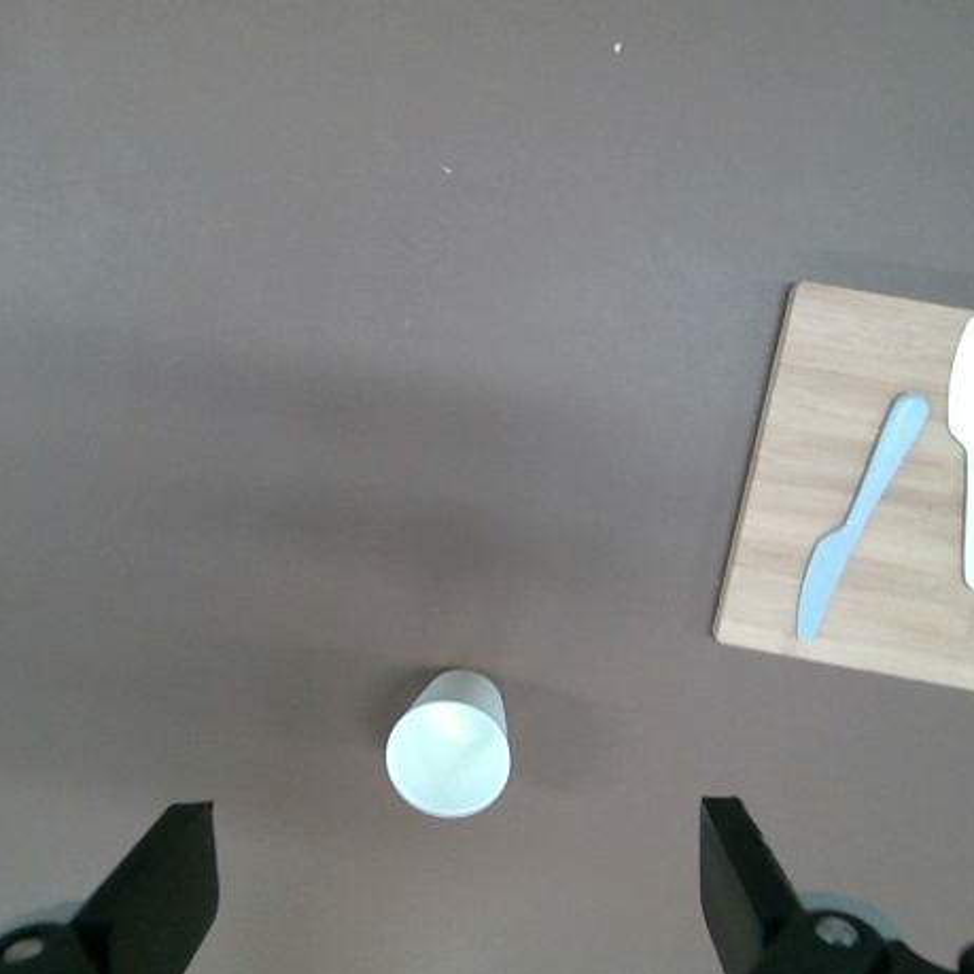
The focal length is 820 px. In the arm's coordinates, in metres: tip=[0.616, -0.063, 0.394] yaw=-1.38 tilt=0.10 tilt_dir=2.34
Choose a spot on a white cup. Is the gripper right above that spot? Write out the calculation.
White cup: at (448, 754)
Where the gripper would land: (540, 500)
Offset right in the image ≈ -0.055 m
Offset up in the image ≈ -0.150 m
Image right, in the arm's axes = (cos(yaw), sin(yaw)) = (cos(-1.38), sin(-1.38)) = (0.190, -0.982)
Image up, in the arm's axes = (-sin(yaw), cos(yaw)) = (0.982, 0.190)
Move = offset right × image right + offset up × image up = -0.055 × (0.190, -0.982) + (-0.150) × (0.982, 0.190) = (-0.158, 0.026) m
Target = tip + move = (0.616, -0.063) + (-0.158, 0.026) = (0.458, -0.037) m
Distance to move = √((-0.158)² + 0.026²) = 0.160 m
Lined up (within 0.02 m)? 0.160 ≥ 0.02, so no
